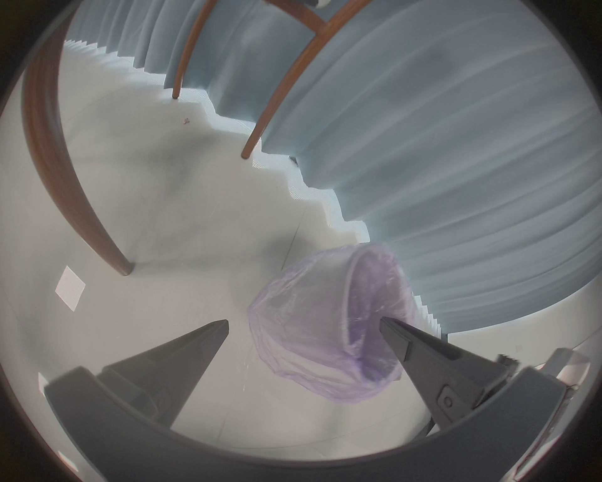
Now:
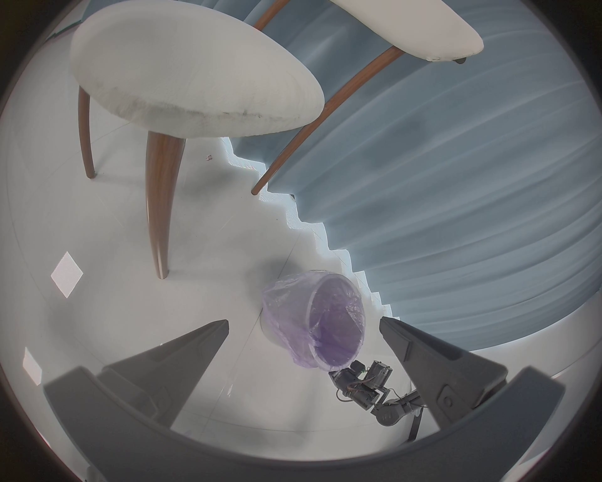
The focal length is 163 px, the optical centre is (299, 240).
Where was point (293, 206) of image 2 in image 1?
[296, 171]
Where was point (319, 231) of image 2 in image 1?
[330, 200]
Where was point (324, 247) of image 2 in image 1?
[337, 218]
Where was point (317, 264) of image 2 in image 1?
[331, 240]
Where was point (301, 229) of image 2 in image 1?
[307, 199]
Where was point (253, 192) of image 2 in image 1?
[244, 155]
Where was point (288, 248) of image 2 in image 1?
[295, 222]
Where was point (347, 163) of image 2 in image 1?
[360, 107]
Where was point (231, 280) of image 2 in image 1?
[222, 268]
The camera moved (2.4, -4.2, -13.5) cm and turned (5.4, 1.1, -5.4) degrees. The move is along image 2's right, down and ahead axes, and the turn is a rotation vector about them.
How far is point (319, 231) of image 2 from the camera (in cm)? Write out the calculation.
Same point in image 1: (330, 200)
Lens distortion: small
Without the rotation = (330, 200) rotated by (-5.4, -1.1, 5.4) degrees = (329, 219)
Parallax in y = 219 − 231 = -12 px
Pixels from centre = 219 − 240 = -21 px
Depth = (focal length × move down − pixels from centre × move ahead) ÷ parallax = (163 × (-4.2) − (-21) × (-13.5)) ÷ (-12) = (-684.6 − 283.5) ÷ (-12) = -968.1 ÷ (-12) = 80.7 cm
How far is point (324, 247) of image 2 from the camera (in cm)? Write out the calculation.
Same point in image 1: (337, 218)
Lens distortion: small
Without the rotation = (337, 218) rotated by (-5.4, -1.1, 5.4) degrees = (335, 237)
Parallax in x = 335 − 324 = 11 px
Pixels from centre = 335 − 299 = 36 px
Depth = (focal length × move right − pixels from centre × move ahead) ÷ parallax = (163 × 2.4 − 36 × (-13.5)) ÷ 11 = (391.2 − (-486)) ÷ 11 = 877.2 ÷ 11 = 79.7 cm
